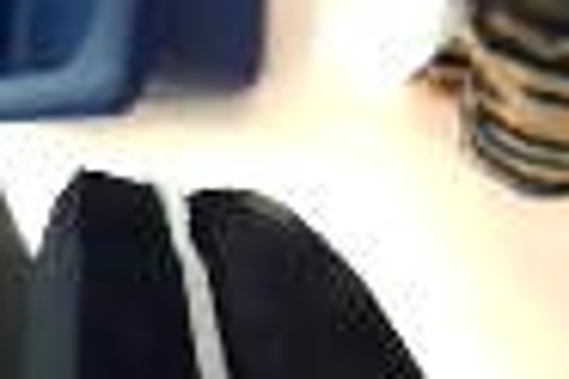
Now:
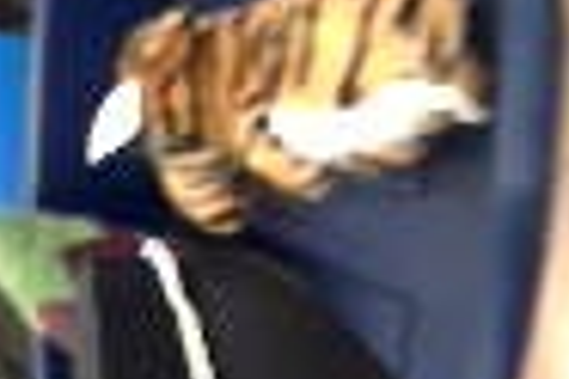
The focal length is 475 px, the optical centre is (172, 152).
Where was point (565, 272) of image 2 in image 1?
out of view
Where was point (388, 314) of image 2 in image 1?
out of view
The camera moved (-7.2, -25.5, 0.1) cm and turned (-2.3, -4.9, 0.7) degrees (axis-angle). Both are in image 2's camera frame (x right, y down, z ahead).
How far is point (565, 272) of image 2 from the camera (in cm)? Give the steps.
Same point in image 1: out of view, so can't triangulate
Estimated depth ≈ 15.6 cm
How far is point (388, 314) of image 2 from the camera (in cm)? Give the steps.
Same point in image 1: out of view, so can't triangulate
Estimated depth ≈ 21.4 cm
